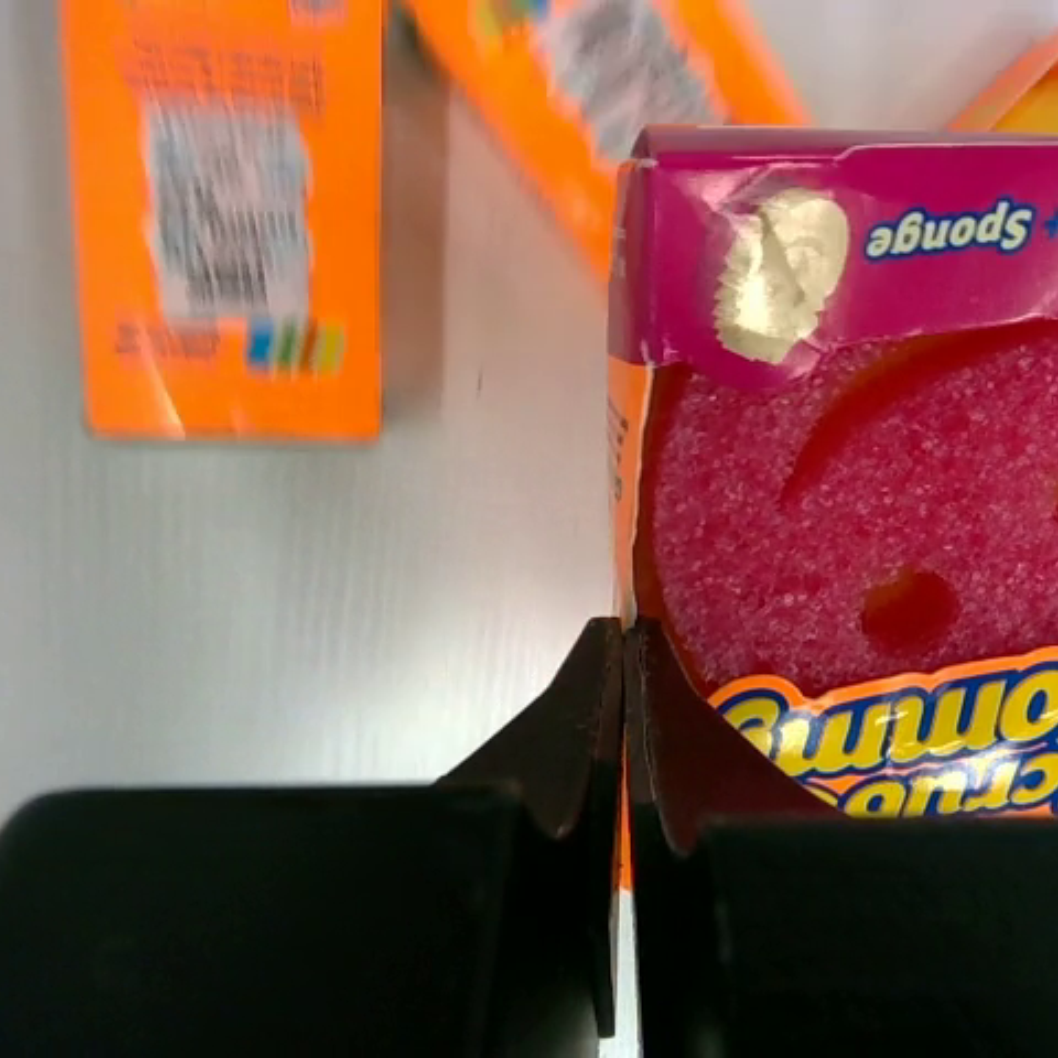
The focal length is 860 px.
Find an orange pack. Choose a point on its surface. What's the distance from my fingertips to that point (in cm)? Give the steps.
Where the fingertips would meet: pixel (625, 641), depth ≈ 14.9 cm
Orange pack: pixel (223, 115), depth ≈ 20.6 cm
Ahead = object depth − fingertip depth = 20.6 − 14.9 = 5.7 cm
Right of the fingertips ≈ -9.7 cm
Down from the fingertips ≈ -11.9 cm
Total distance = √(ahead² + right² + down²) = √(5.7² + (-9.7)² + (-11.9)²) = 16.4 cm
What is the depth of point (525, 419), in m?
0.286
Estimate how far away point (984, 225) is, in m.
0.116
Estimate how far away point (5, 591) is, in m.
0.247
